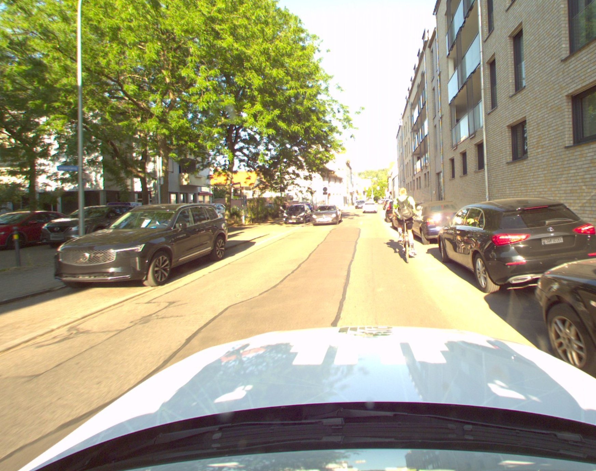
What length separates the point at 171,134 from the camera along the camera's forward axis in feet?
55.7

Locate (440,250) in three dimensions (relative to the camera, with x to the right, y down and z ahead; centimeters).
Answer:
(367, 40, 810)

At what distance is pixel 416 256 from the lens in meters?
8.47

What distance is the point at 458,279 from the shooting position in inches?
235

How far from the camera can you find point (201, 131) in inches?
598

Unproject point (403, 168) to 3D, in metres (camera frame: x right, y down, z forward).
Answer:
(17.66, -11.00, 52.21)

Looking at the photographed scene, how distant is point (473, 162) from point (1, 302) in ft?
50.8

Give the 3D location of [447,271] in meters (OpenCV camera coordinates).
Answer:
(3.21, 0.77, 6.72)

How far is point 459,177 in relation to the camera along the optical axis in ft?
54.0

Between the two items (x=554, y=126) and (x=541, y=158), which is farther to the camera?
(x=541, y=158)

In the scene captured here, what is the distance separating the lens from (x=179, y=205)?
34.6 feet

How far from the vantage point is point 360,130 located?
18988mm

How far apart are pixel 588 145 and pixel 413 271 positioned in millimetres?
4810

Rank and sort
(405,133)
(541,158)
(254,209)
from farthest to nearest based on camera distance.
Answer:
1. (405,133)
2. (254,209)
3. (541,158)

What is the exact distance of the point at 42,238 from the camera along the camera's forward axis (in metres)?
16.1

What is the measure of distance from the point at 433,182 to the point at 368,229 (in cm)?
1039

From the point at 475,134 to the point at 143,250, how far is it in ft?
43.0

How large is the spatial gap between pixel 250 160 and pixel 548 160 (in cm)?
2311

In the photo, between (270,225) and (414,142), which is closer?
(270,225)

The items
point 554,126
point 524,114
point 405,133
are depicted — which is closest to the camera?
point 554,126

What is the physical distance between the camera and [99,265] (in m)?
7.42

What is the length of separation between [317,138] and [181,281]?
49.6 feet
